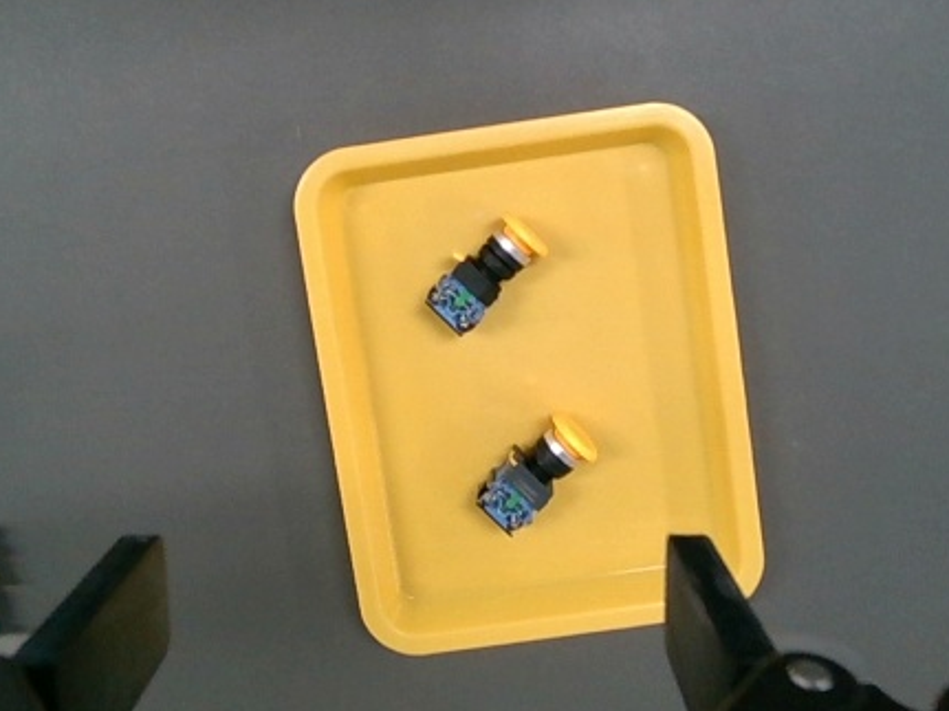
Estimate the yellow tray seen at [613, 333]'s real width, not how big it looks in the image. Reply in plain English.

26.6 cm wide.

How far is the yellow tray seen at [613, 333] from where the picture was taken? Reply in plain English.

The camera is 56.7 cm from the yellow tray seen at [613, 333].

